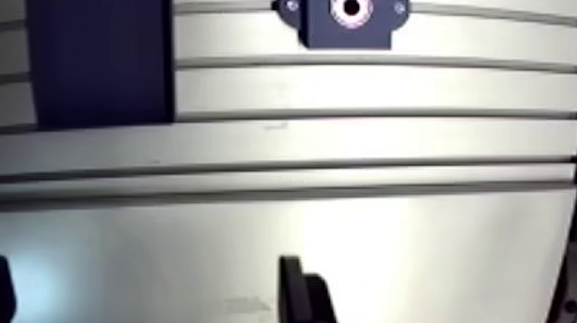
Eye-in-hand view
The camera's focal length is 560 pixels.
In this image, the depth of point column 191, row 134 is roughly 50.6 cm.
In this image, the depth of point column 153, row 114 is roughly 48.6 cm.
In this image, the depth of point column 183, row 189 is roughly 52.4 cm.
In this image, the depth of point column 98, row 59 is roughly 46.6 cm.
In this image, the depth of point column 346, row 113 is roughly 52.0 cm.
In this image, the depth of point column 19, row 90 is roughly 47.2 cm.
